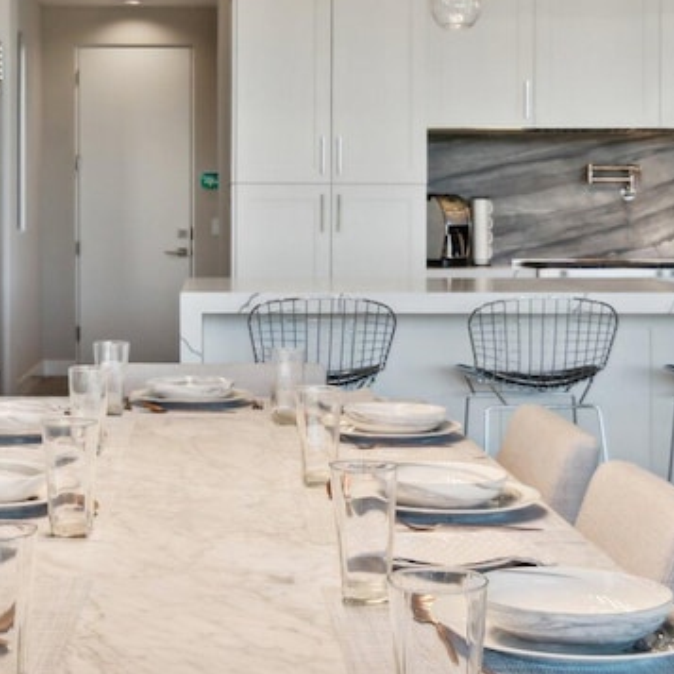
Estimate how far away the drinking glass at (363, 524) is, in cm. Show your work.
Endpoints: (363, 460), (363, 605)
True span: about 14.0 cm
Apparent span = 605 - 460 = 145 px
Focal length: about 1470 px
Depth = focal length * true span / apparent span = 1470 * 14.0 / 145 = 141.9 cm
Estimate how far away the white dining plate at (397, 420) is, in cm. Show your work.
Endpoints: (342, 415), (451, 420)
True span: about 19.0 cm
Apparent span = sqrt((451 - 342)^2 + (420 - 415)^2) = 109 px
Depth = focal length * true span / apparent span = 1470 * 19.0 / 109 = 256.2 cm
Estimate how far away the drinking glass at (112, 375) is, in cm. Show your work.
Endpoints: (111, 339), (111, 415)
True span: about 13.7 cm
Apparent span = 415 - 339 = 76 px
Depth = focal length * true span / apparent span = 1470 * 13.7 / 76 = 265.0 cm
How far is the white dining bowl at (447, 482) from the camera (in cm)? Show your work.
Endpoints: (395, 489), (513, 490)
True span: about 15.4 cm
Apparent span = sqrt((513 - 395)^2 + (490 - 489)^2) = 118 px
Depth = focal length * true span / apparent span = 1470 * 15.4 / 118 = 191.8 cm
